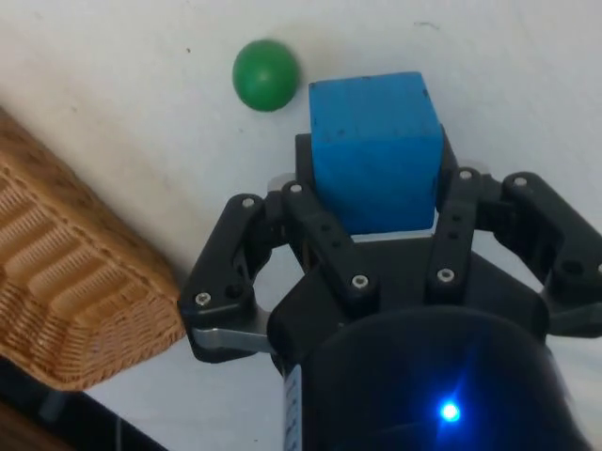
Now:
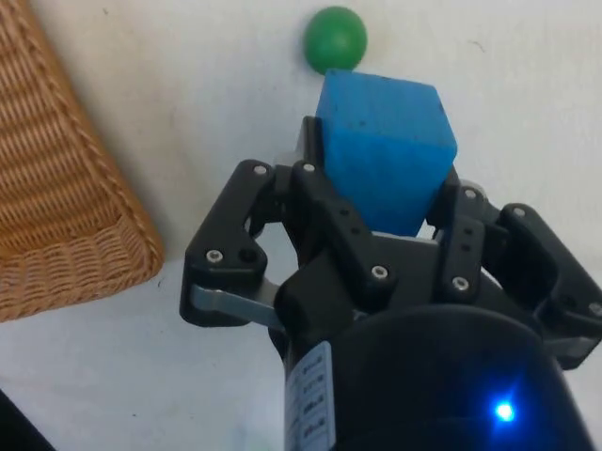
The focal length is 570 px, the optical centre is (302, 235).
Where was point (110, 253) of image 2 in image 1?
[157, 312]
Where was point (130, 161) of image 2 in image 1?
[151, 227]
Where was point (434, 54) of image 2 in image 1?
[383, 50]
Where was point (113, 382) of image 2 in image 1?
[224, 414]
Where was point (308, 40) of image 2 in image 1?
[237, 85]
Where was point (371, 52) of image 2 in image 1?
[315, 70]
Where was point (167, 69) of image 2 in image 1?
[144, 142]
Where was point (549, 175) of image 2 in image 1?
[581, 134]
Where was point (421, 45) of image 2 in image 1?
[366, 46]
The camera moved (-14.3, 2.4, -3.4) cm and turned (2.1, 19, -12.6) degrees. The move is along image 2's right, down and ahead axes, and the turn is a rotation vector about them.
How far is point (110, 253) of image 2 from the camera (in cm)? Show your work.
Same point in image 1: (157, 312)
Lens distortion: small
With the camera's turn undone = (157, 312) rotated by (-2.1, -19, 12.6) degrees = (-91, 285)
Disparity in x = -91 - 110 = -201 px
Pixels from centre = -91 - 302 = -393 px
Depth = (focal length * move right - pixels from centre * move ahead) / disparity = (570 * (-14.3) - (-393) * (-3.4)) / (-201) = (-8151 - 1336.2) / (-201) = -9487.2 / (-201) = 47.2 cm
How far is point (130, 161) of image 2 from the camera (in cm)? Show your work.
Same point in image 1: (151, 227)
Lens distortion: small
With the camera's turn undone = (151, 227) rotated by (-2.1, -19, 12.6) degrees = (-74, 187)
Disparity in x = -74 - 130 = -204 px
Pixels from centre = -74 - 302 = -376 px
Depth = (focal length * move right - pixels from centre * move ahead) / disparity = (570 * (-14.3) - (-376) * (-3.4)) / (-204) = (-8151 - 1278.4) / (-204) = -9429.4 / (-204) = 46.2 cm
